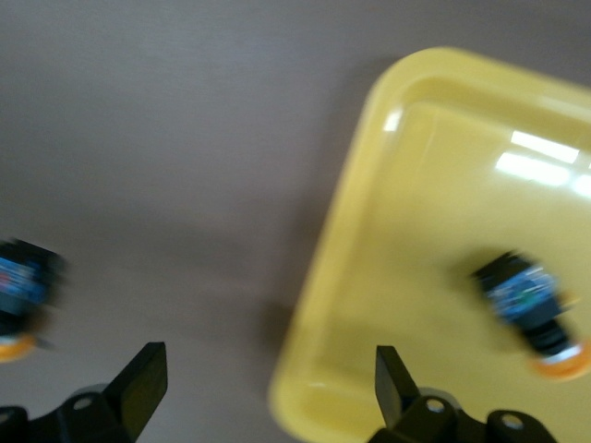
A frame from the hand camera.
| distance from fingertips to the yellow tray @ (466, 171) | 16.5 cm |
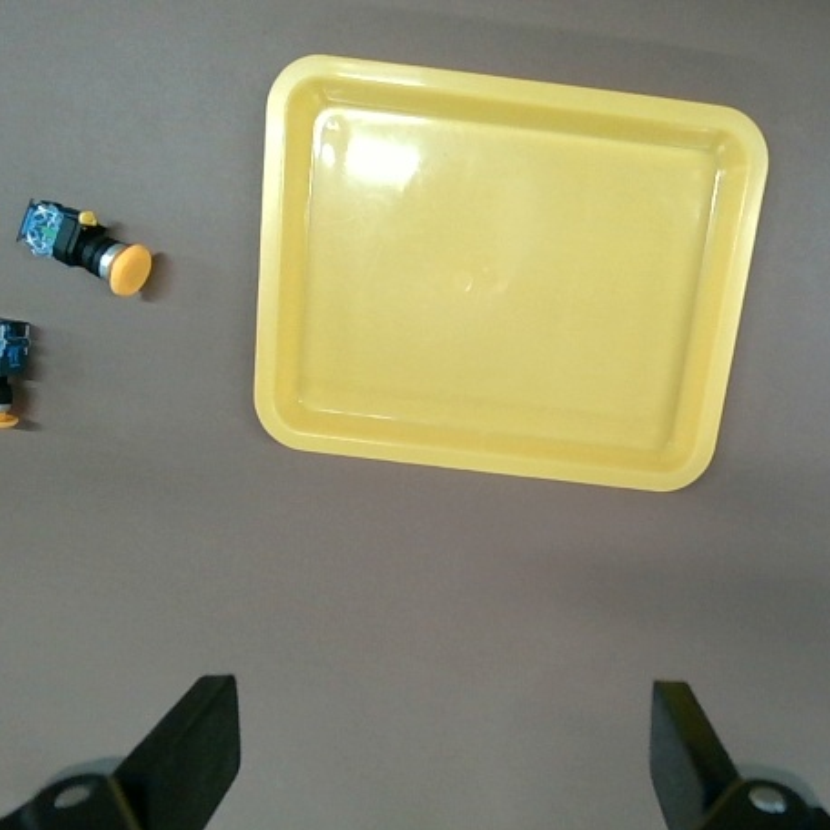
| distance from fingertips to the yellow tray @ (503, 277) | 38.8 cm |
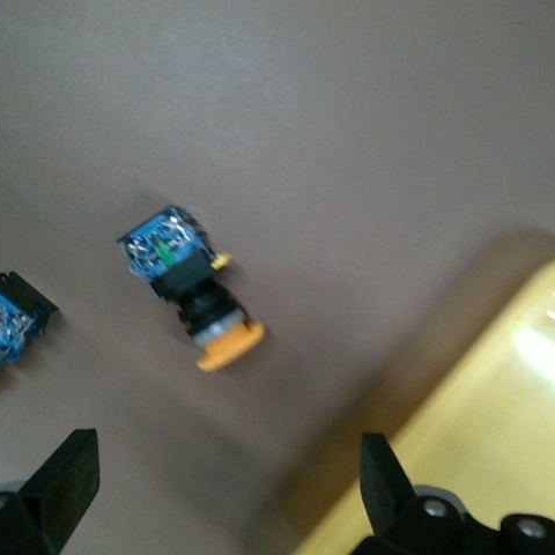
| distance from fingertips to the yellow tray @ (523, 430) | 18.2 cm |
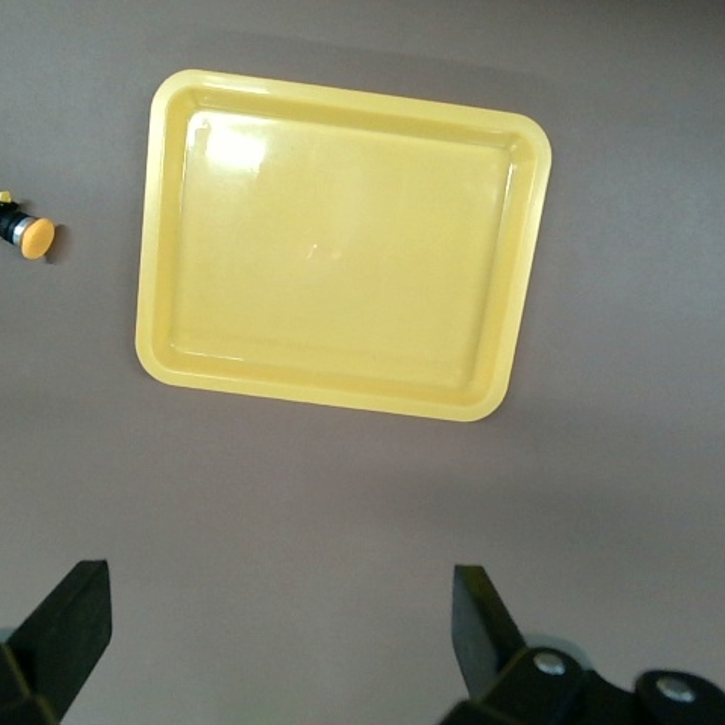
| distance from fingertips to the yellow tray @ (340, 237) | 39.9 cm |
